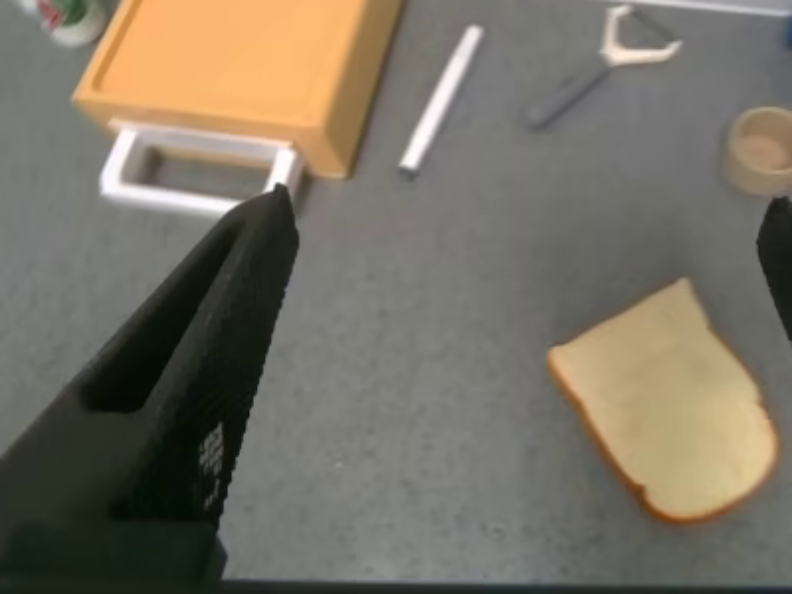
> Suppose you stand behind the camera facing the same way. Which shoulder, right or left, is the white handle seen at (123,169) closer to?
left
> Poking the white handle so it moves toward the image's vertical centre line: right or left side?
left
